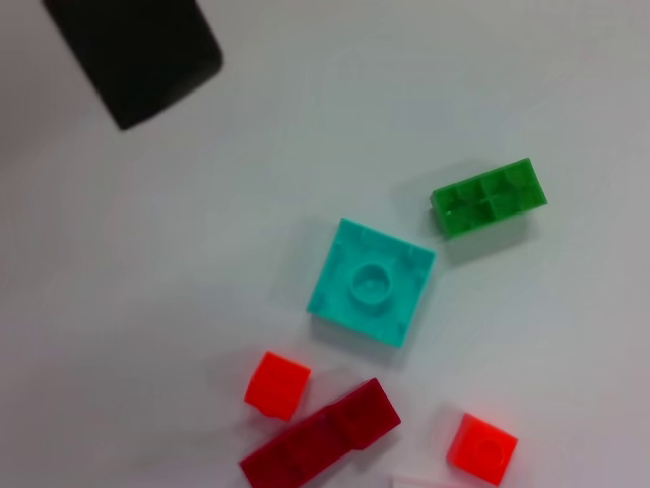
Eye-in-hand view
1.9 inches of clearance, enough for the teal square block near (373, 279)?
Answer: Yes.
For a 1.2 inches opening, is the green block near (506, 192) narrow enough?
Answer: Yes.
